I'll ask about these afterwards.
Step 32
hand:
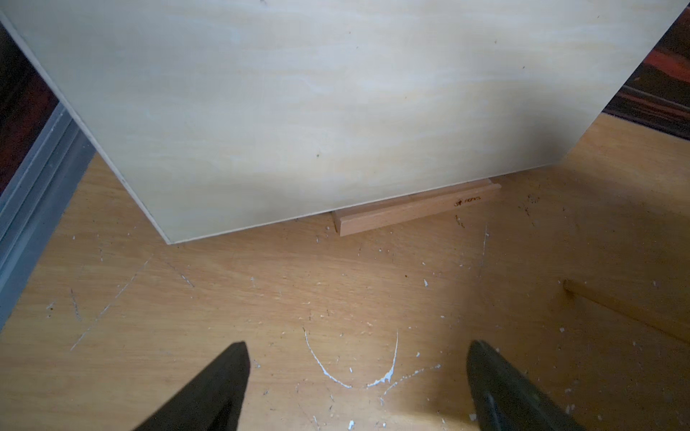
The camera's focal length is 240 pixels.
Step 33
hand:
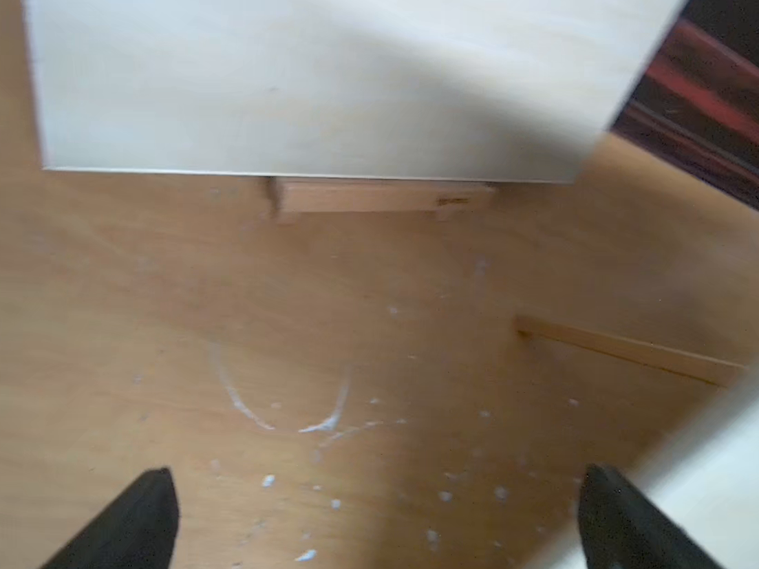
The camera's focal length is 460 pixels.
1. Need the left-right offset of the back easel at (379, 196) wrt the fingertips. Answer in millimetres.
right 9
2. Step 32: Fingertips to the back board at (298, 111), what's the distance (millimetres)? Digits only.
132
